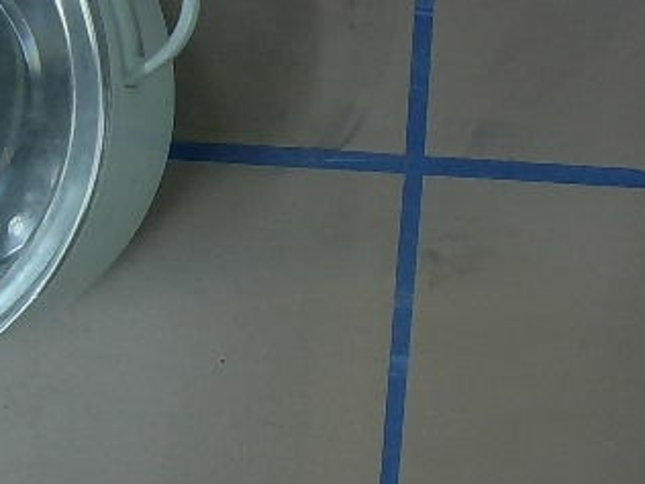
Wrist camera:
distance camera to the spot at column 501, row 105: 0.473 meters.
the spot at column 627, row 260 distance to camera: 0.484 meters.
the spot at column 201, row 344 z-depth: 0.499 meters.
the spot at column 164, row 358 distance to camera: 0.501 meters.
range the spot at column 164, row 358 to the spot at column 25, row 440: 0.085 meters.
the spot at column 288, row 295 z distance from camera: 0.493 meters.
